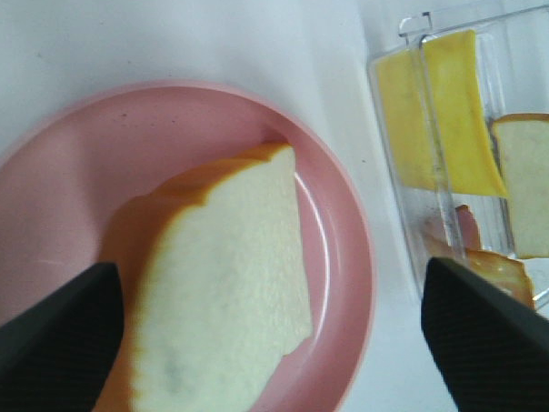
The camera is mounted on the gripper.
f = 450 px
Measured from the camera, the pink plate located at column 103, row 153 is 20.7 cm away.
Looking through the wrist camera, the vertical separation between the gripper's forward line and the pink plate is 0.8 cm up.
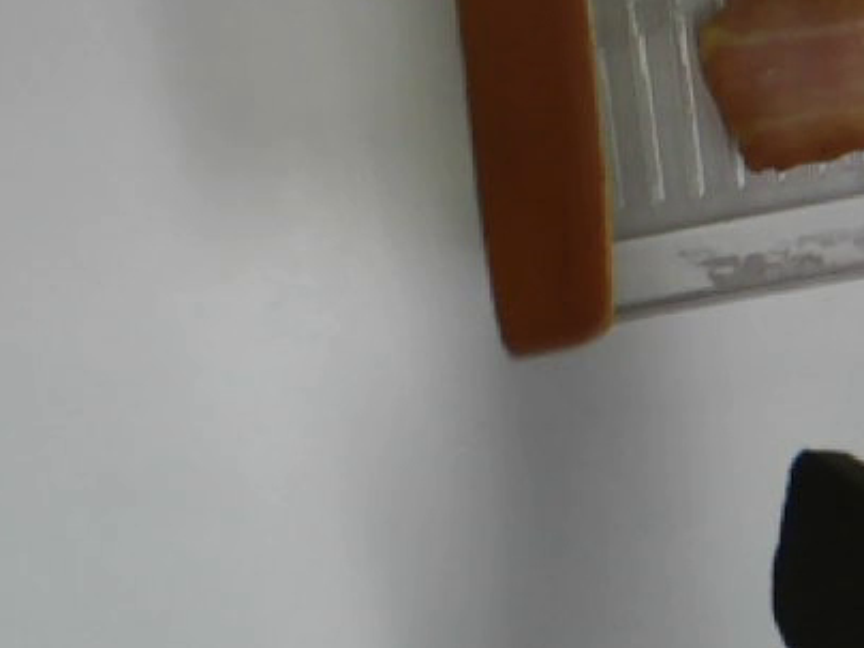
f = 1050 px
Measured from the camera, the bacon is 28.6 cm away.
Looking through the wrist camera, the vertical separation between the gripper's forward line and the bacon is 1.8 cm up.
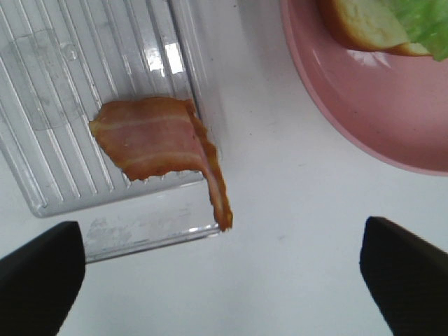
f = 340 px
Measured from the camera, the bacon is 20.2 cm away.
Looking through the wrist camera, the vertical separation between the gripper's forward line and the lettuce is 7.4 cm up.
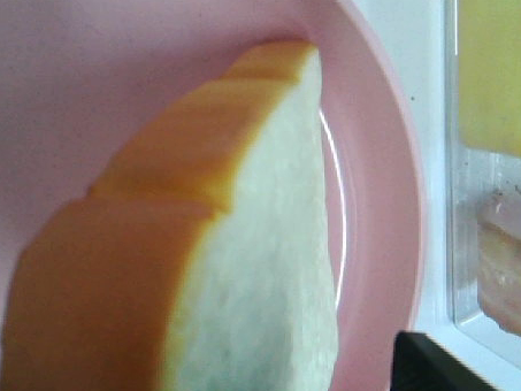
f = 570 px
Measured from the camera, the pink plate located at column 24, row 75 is 13.5 cm away.
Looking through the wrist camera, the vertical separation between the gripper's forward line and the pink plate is 5.8 cm up.
